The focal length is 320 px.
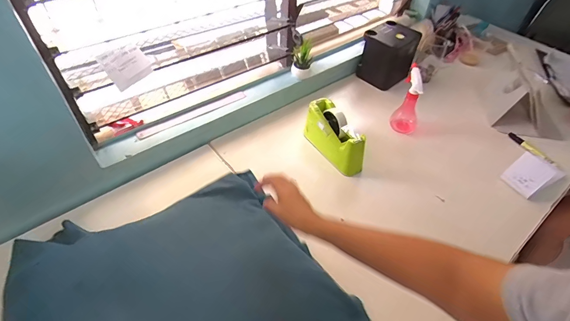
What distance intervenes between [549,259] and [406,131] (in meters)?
0.627

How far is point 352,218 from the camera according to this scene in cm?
81.5

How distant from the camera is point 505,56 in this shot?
1.083 metres

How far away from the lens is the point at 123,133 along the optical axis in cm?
78.5

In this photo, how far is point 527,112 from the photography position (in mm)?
942

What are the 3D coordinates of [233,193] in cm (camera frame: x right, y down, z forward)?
(-11.7, 7.6, 73.7)

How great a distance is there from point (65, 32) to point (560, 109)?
4.671ft

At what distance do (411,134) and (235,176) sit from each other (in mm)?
525

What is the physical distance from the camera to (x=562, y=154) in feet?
3.033

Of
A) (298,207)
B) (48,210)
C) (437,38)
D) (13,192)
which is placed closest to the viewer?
(298,207)

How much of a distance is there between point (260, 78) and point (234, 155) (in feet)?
0.908

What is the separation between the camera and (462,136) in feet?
3.093

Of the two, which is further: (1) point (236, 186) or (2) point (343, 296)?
(1) point (236, 186)

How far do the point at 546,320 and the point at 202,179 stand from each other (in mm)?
708

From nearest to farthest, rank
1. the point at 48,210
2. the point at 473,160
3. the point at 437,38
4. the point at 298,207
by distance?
the point at 298,207 < the point at 48,210 < the point at 473,160 < the point at 437,38

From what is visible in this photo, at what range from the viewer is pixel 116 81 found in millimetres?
607

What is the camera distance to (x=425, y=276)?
40.2 cm

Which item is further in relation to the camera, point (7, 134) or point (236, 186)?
point (236, 186)

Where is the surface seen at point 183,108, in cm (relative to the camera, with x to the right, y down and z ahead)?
(-27.4, -13.9, 87.3)

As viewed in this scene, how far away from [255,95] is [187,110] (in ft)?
0.633

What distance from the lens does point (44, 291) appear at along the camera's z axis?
1.761ft

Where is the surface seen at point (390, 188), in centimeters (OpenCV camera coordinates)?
(26.6, 7.0, 81.8)

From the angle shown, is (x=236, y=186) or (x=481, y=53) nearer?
(x=236, y=186)
